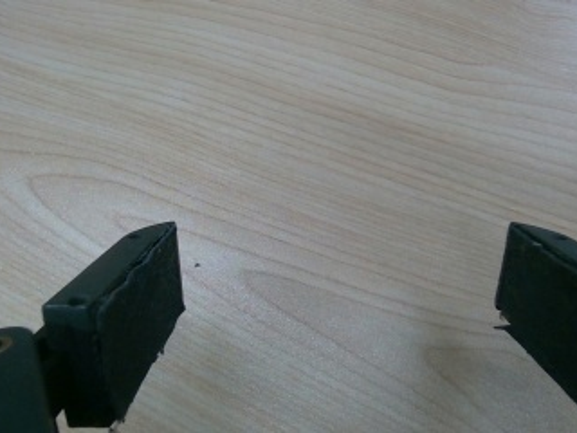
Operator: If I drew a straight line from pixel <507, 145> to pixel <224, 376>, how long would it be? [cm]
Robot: Looks like 12.9 cm.
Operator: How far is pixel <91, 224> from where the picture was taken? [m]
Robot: 0.135 m, roughly.
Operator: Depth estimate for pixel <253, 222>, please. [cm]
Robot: I'd estimate 13.3 cm.
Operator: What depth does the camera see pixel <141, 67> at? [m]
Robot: Pixel <141, 67> sits about 0.171 m away.
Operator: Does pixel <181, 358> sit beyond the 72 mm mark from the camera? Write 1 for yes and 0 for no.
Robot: 1
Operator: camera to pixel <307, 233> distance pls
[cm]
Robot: Pixel <307, 233> sits about 13.1 cm away.
